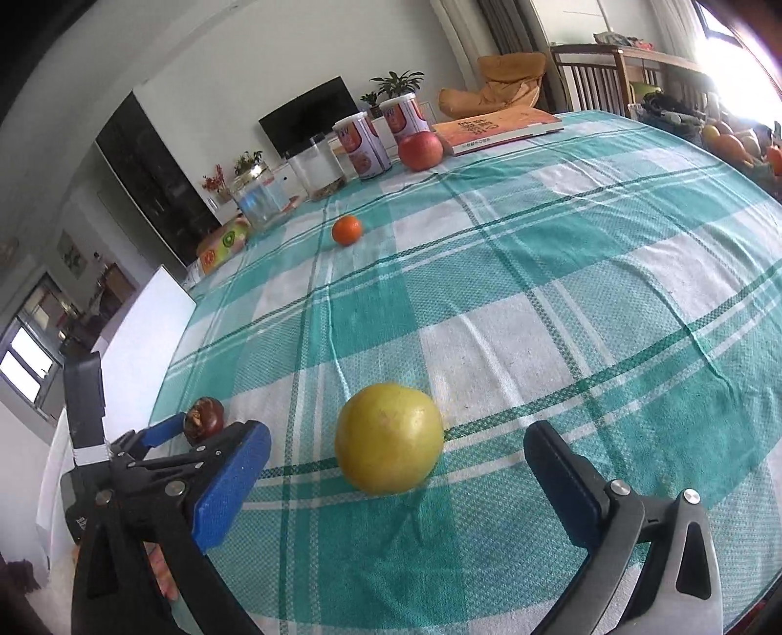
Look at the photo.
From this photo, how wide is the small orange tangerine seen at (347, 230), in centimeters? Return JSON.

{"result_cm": 3.5}

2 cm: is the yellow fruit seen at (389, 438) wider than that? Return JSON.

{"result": true}

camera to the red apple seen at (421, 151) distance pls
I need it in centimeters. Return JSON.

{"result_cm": 37.5}

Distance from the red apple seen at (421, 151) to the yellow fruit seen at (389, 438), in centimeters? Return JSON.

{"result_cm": 40.5}

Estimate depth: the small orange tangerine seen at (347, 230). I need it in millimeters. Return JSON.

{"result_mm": 312}

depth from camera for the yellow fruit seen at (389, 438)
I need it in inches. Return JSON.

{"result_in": 4.5}

